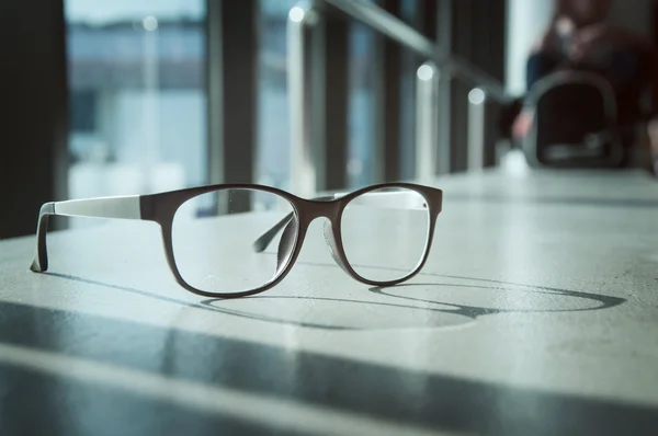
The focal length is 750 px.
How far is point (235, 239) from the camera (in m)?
0.48
